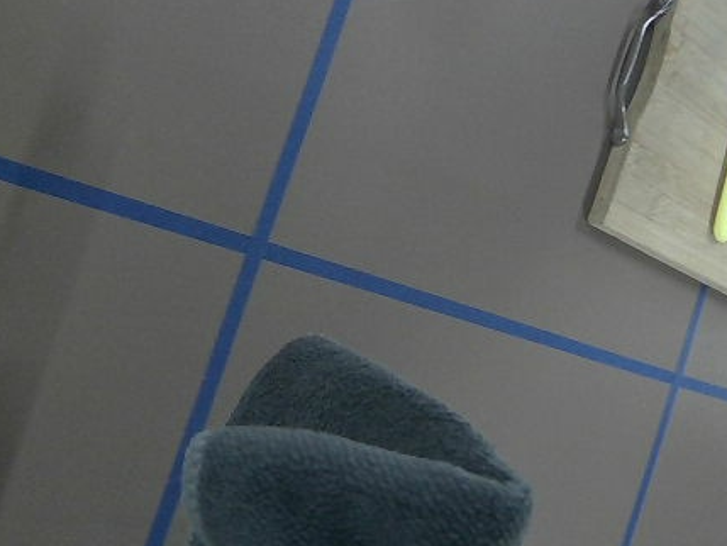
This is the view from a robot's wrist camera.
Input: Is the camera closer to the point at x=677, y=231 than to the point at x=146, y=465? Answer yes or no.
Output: No.
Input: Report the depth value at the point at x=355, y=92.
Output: 44.8 cm.
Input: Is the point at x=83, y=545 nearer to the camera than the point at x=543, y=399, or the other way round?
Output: The point at x=83, y=545.
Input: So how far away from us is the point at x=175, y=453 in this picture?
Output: 43.1 cm.
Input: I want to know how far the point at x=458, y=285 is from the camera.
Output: 51.3 cm.
